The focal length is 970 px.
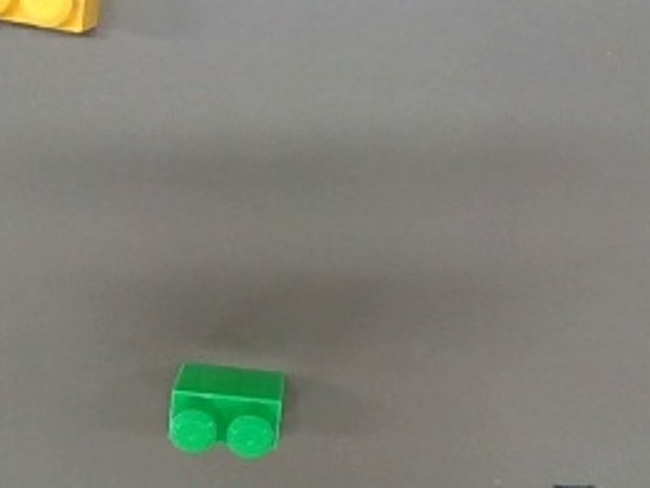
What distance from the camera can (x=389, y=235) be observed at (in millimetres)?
572

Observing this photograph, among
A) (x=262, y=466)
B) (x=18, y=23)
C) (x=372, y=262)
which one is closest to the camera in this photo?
(x=18, y=23)

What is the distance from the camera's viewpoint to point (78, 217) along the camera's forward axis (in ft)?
1.867

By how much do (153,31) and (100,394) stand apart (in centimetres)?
22.7

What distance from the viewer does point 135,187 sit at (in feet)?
1.847

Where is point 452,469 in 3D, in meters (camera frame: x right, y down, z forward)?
(0.080, 0.140, 0.622)

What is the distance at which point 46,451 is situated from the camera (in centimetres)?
62.0

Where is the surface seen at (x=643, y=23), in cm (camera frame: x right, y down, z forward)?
(17.9, -12.4, 53.0)

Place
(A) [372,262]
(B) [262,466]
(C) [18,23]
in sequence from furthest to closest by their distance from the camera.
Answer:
(B) [262,466]
(A) [372,262]
(C) [18,23]

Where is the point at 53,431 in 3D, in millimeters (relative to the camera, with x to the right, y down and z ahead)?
(-169, 115, 615)

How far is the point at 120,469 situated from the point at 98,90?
0.241m

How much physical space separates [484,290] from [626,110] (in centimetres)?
13.4

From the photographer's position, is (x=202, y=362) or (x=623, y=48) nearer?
(x=623, y=48)

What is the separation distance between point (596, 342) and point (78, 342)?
0.314 m

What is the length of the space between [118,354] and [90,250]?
68mm

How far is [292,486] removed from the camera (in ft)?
2.057

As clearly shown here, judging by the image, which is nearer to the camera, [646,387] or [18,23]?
[18,23]

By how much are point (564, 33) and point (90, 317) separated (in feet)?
1.064

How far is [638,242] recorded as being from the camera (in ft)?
1.878

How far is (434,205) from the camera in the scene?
0.566 metres

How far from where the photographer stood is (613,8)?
1.732ft

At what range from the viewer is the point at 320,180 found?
561 mm

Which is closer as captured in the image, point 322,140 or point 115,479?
point 322,140
